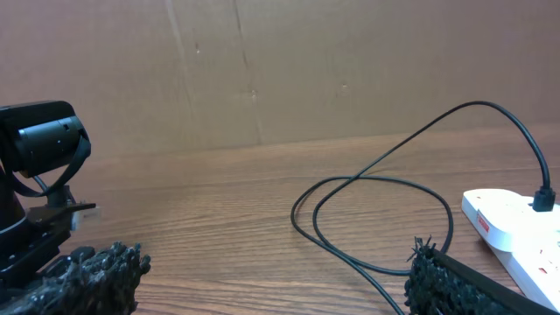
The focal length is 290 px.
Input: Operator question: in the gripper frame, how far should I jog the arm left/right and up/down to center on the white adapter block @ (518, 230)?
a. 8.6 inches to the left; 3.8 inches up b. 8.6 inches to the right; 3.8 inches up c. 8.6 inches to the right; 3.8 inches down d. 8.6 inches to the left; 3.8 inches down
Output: c. 8.6 inches to the right; 3.8 inches down
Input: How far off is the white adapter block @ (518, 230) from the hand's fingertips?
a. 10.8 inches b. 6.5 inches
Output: a. 10.8 inches
